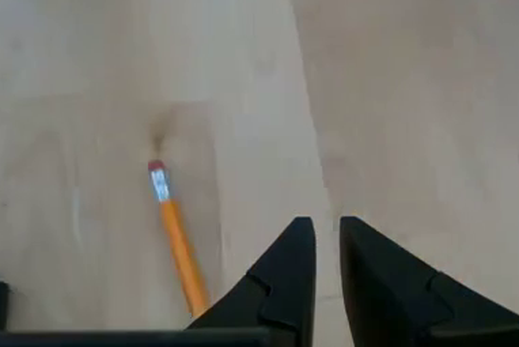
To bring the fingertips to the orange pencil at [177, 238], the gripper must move 5.3 centimeters left, 3.8 centimeters down and 5.9 centimeters forward.
